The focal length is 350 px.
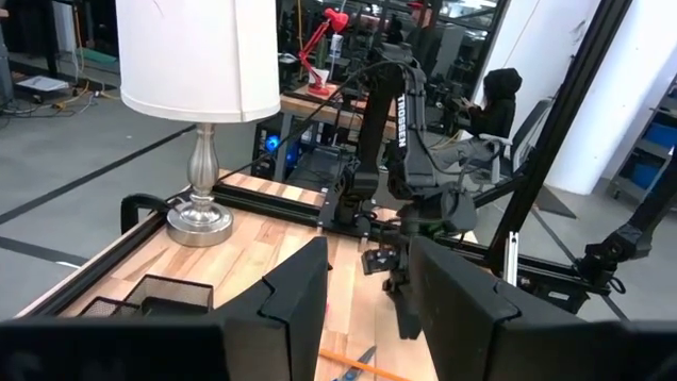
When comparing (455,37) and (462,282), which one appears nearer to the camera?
(462,282)

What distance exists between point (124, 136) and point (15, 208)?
4.614 ft

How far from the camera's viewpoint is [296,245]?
2.447 ft

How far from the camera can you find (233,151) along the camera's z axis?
10.556 feet

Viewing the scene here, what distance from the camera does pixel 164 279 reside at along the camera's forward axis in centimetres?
51.1

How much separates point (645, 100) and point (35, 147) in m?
6.870

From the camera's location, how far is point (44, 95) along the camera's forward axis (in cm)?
355.4

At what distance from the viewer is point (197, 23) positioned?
1.502ft

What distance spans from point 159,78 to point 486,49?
456.4 cm

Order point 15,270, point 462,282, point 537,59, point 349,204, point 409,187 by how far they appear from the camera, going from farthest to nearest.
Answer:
point 537,59
point 15,270
point 349,204
point 409,187
point 462,282

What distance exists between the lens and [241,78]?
1.641ft

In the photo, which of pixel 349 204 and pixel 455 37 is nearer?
pixel 349 204

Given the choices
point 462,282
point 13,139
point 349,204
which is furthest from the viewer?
point 13,139

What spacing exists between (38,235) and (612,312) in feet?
12.377

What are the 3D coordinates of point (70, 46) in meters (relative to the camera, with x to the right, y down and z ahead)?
(-3.045, -1.640, 3.908)

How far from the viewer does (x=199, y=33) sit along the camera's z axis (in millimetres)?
462

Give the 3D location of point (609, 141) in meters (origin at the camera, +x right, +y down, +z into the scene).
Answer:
(3.726, -0.680, 4.684)

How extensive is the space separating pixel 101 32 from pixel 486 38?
15.955ft

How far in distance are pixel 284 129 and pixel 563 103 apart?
1.874m

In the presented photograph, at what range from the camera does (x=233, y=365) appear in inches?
1.44

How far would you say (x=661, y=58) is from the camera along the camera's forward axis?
13.703 ft

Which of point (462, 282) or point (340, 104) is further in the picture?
point (340, 104)

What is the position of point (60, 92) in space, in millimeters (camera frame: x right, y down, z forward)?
(-2988, -1057, 3683)
